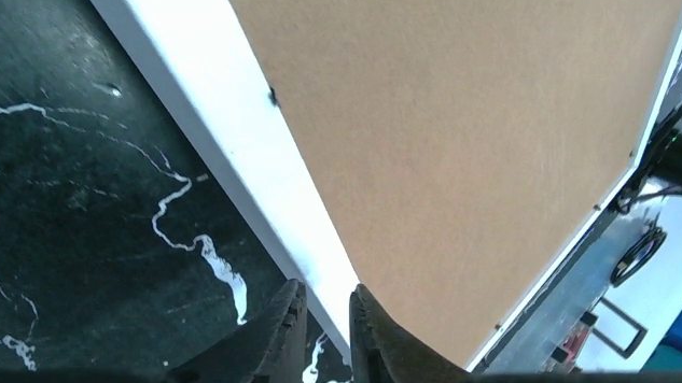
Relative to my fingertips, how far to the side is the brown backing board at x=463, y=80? Just about 5.2 cm right.
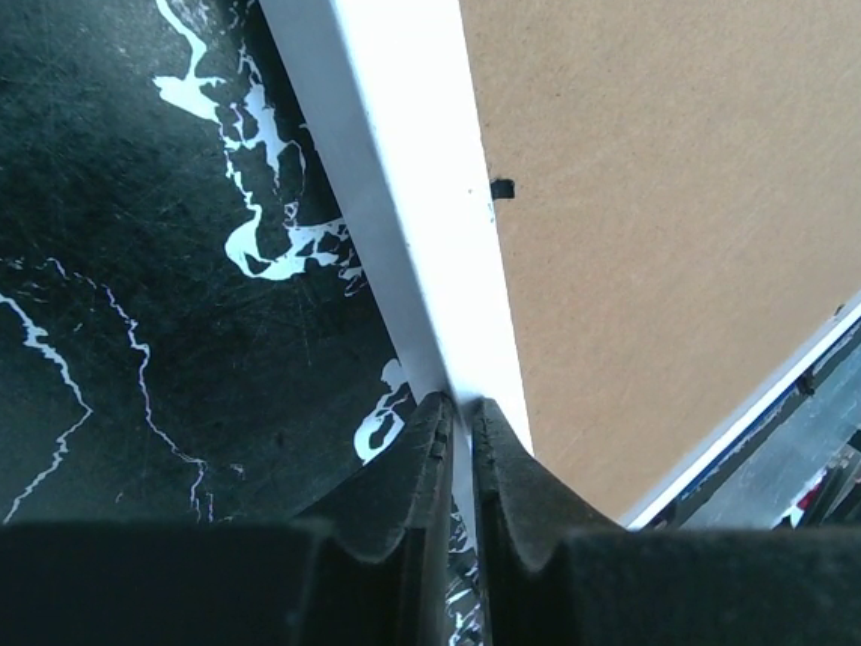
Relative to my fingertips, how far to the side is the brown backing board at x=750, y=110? Just about 7.2 cm right.
